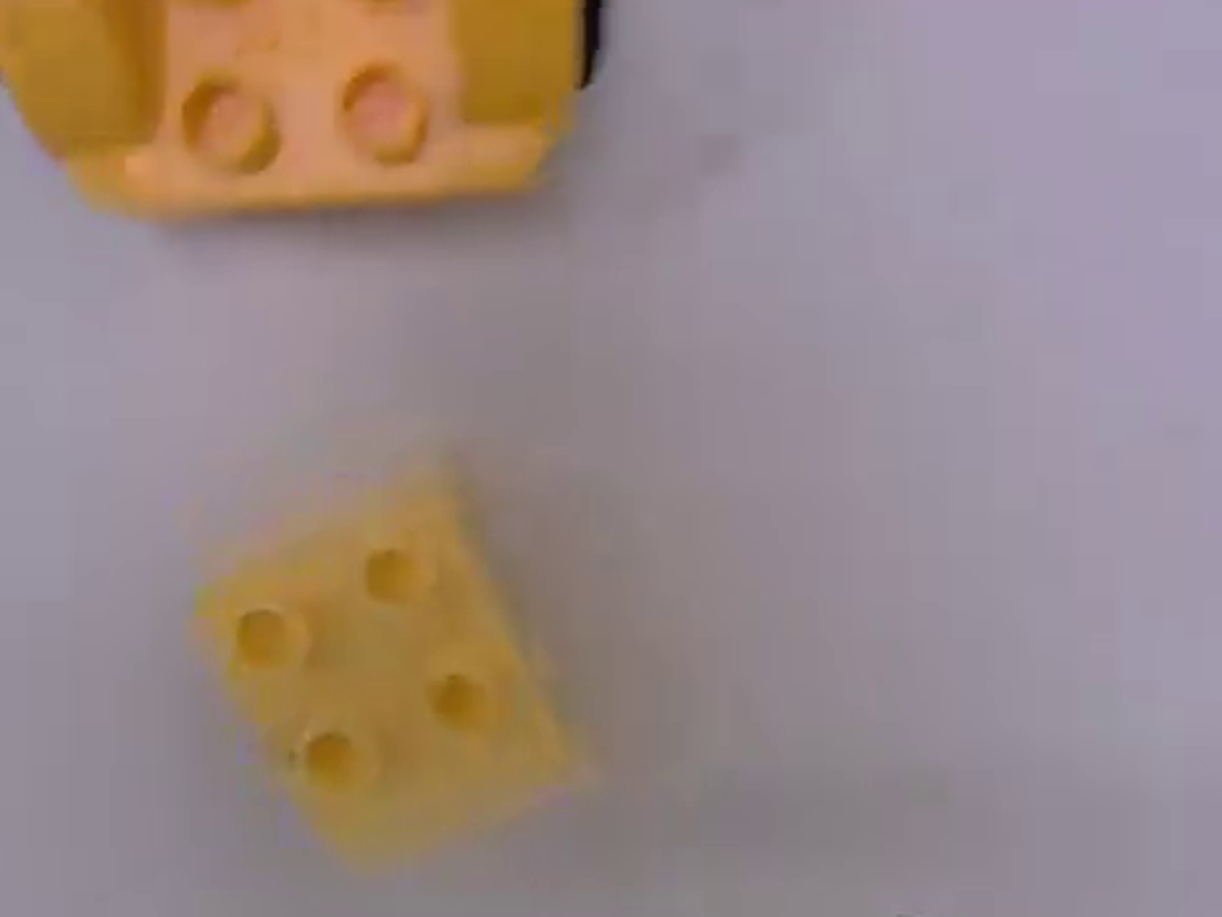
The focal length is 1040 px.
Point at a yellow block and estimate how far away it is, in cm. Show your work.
Position in the image: (363, 637)
Edges: (264, 744), (510, 624)
Apparent size = √((510 - 264)² + (744 - 624)²) = 274 px
Actual size ≈ 3.1 cm
Distance = focal length × actual size / apparent size = 1040 × 3.1 / 274 = 11.8 cm
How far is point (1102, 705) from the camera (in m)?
0.139
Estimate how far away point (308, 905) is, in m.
0.148
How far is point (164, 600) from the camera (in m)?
0.135
